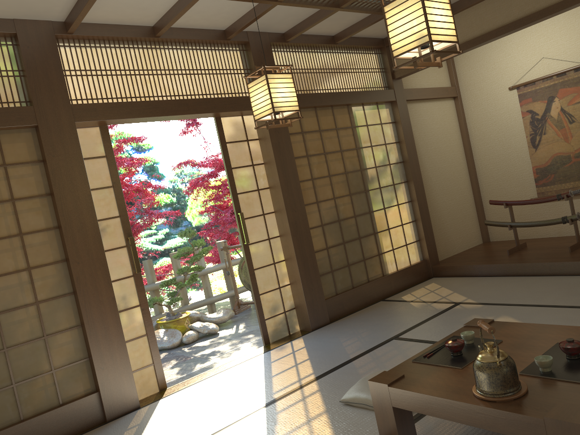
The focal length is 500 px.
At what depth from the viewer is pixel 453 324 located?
4201mm

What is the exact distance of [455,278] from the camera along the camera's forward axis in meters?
5.86

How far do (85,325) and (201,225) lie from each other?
7544mm

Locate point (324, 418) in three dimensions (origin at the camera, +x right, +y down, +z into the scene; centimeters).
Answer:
(20, 119, 298)

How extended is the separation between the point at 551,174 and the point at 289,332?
390 centimetres

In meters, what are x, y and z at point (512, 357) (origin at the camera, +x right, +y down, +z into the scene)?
(1.08, 0.68, 2.43)

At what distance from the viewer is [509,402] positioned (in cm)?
200

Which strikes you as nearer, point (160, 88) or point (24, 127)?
point (24, 127)

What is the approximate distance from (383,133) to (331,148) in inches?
35.7

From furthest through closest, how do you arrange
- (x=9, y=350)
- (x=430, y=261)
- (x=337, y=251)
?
(x=430, y=261), (x=337, y=251), (x=9, y=350)

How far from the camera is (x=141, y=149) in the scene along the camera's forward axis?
1070 cm

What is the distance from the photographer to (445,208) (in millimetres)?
6660

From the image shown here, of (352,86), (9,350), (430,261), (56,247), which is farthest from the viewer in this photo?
(430,261)

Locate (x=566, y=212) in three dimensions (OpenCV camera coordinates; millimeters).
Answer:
(3441, -67, 6248)

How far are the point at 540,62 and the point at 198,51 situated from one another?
4.22m

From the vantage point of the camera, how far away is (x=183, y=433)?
320cm

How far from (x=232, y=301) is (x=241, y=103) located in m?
3.79

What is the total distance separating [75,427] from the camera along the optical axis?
3.60m

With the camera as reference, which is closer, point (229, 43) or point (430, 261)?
point (229, 43)

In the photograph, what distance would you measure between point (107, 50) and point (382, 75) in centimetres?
337

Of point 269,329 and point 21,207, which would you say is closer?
point 21,207

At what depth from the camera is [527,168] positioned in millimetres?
6520

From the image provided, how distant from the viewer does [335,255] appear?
5.38 m
